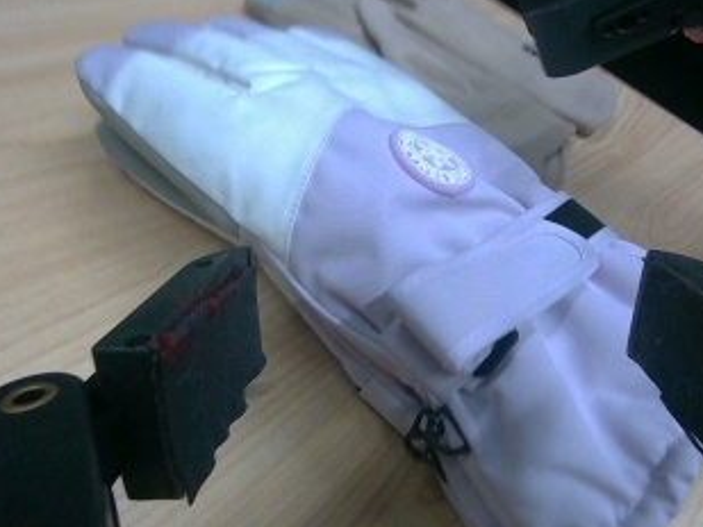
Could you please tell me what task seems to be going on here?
Picking up a glove
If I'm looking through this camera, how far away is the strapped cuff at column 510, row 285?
0.120 m.
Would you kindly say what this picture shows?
A pale lavender and white padded glove lies on a wooden surface, with dark gripper jaws around it.
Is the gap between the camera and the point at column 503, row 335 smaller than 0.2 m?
Yes.
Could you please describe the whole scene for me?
A padded glove in pale lavender and white rests on a light wooden surface, with a round badge on its back and a strap across the wrist. Behind it lies a beige-brown fabric item that looks like another glove. Dark gripper parts reach in from the edges, and the one on the left has reddish marks on it.
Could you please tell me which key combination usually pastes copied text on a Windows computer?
Ctrl + V
